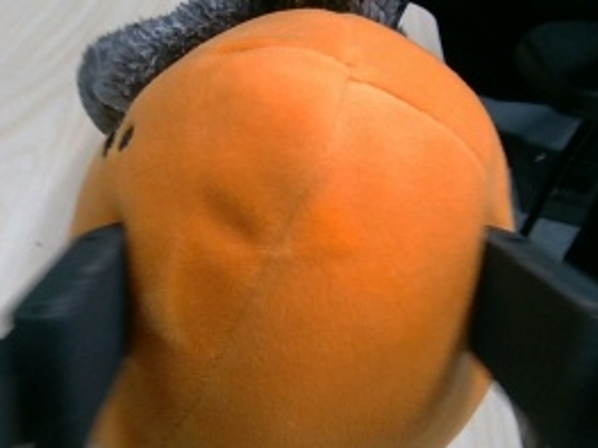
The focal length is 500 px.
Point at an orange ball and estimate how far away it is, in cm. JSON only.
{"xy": [305, 210], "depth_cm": 7.5}
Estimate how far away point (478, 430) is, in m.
0.188
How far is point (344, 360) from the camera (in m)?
0.077
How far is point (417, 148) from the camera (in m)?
0.081
